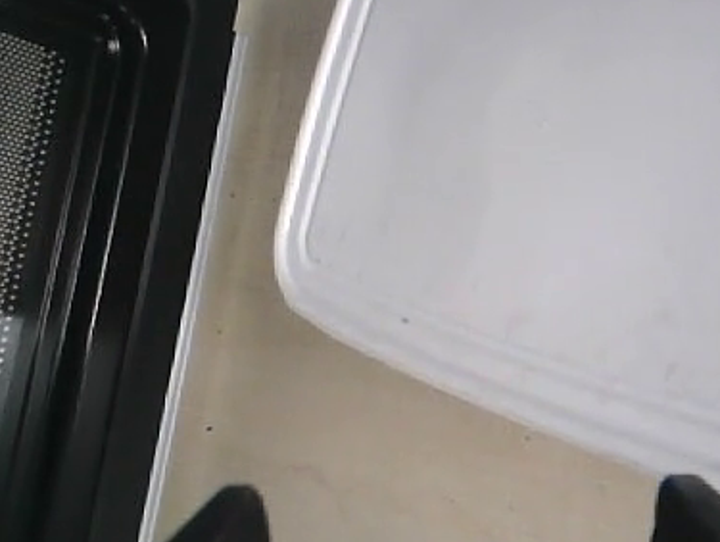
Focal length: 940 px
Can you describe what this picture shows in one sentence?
A white plastic lid or container with a rounded corner sits on a beige surface beside a glossy black object with a dotted mesh panel, with two dark gripper tips at the bottom edge.
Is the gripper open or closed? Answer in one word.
Open
Estimate how far from the lens the container at pixel <630, 164> is. [cm] Just the number.
20.9
